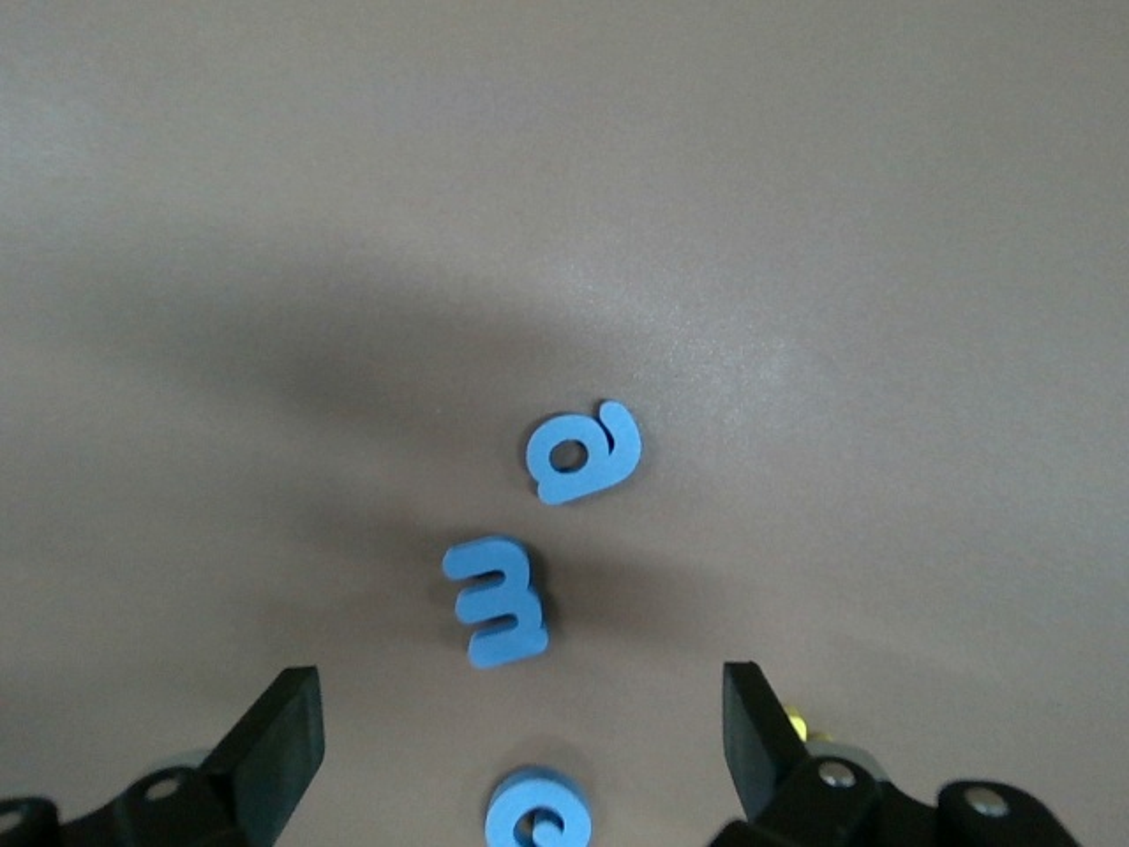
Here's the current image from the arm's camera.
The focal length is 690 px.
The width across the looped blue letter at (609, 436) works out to 2.3 centimeters.
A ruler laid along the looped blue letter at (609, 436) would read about 3.3 centimeters.
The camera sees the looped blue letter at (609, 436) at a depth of 19.9 centimeters.
